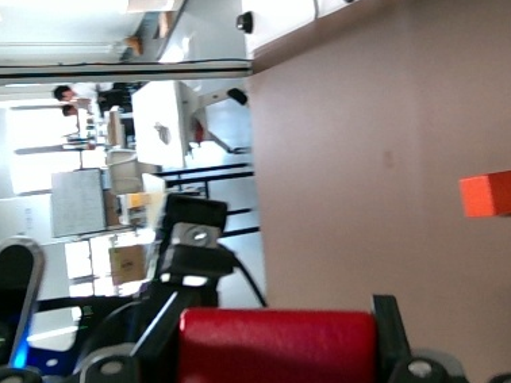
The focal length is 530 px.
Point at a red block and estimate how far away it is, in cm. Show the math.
Position in the image: (491, 194)
Endpoints: (488, 173), (495, 216)
Size in pixels = sqrt((495 - 488)**2 + (216 - 173)**2) = 44 px
Real size ~ 5.0 cm
Depth = focal length * real size / size in pixels = 530 * 5.0 / 44 = 60.2 cm
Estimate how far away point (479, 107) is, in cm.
67.4
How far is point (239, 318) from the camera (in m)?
0.133
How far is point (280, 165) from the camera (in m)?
1.306
